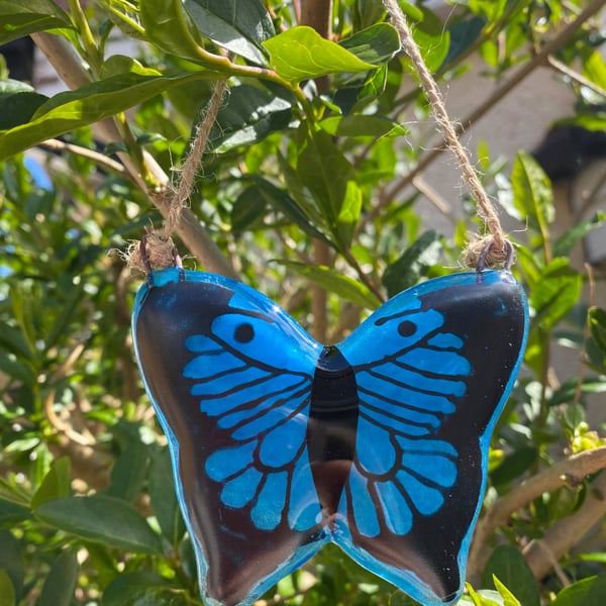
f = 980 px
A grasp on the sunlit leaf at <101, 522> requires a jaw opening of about 15 mm.
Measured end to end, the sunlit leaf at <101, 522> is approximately 40 mm.
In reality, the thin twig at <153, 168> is 9 mm wide.
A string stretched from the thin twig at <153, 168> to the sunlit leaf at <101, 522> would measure 117 mm.
